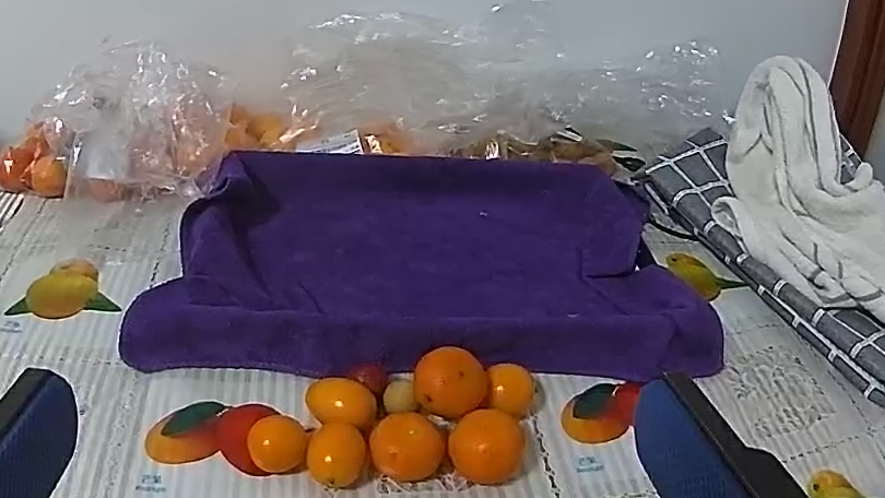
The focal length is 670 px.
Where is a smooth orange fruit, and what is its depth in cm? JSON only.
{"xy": [408, 448], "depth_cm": 33.1}
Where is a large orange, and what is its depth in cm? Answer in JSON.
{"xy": [486, 448], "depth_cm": 32.7}
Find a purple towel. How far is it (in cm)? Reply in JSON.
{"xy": [316, 265], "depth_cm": 49.2}
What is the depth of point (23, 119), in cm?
68.0
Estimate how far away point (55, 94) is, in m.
0.565
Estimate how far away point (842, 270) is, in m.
0.415
